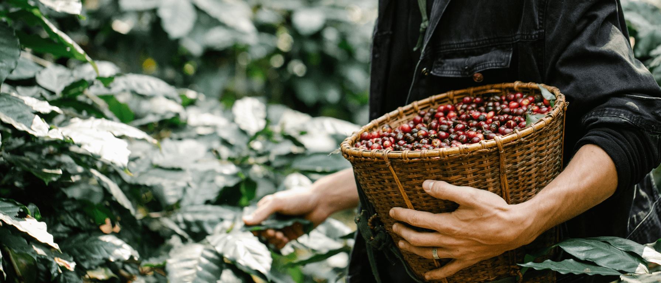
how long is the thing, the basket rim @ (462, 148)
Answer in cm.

29.3

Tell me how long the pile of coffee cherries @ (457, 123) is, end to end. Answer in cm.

27.9

